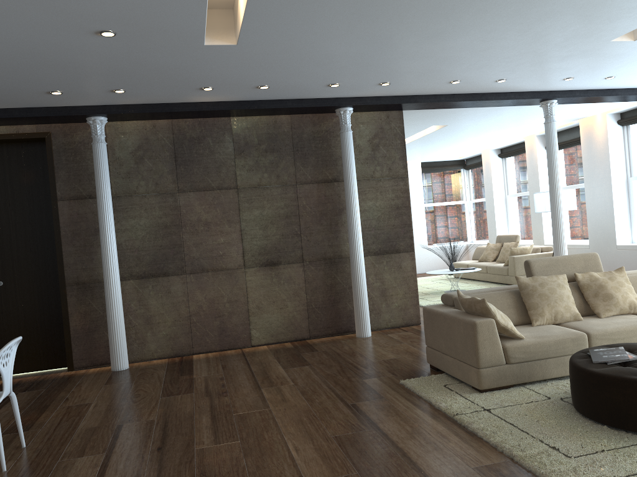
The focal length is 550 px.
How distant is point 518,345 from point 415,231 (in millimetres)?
10443

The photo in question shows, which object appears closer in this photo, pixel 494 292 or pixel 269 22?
pixel 269 22

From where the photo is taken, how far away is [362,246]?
7269mm

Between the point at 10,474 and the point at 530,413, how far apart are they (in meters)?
3.46

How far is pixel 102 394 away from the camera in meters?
5.30

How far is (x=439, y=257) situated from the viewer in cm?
1484

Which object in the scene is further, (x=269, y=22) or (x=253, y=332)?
(x=253, y=332)

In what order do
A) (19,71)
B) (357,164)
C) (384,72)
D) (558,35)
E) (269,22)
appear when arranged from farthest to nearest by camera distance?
1. (357,164)
2. (384,72)
3. (558,35)
4. (19,71)
5. (269,22)

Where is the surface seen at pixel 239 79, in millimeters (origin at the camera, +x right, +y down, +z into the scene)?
(-805, -1619, 5598)

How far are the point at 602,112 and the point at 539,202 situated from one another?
6.02ft

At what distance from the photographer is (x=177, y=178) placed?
6.74 m

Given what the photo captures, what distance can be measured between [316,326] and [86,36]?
14.2 ft

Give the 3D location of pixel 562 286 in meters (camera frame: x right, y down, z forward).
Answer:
(2.20, 0.44, 4.99)

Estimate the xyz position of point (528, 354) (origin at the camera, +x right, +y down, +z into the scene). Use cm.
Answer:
(166, 92, 436)

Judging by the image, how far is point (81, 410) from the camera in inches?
190

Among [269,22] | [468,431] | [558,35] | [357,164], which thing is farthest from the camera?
[357,164]

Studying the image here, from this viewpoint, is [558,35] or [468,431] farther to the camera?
[558,35]

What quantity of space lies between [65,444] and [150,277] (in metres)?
2.84

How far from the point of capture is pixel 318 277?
23.4 ft

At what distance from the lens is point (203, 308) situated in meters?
6.80

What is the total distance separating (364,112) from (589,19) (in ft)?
10.1

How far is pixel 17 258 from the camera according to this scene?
6.54 m

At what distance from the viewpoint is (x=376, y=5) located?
159 inches
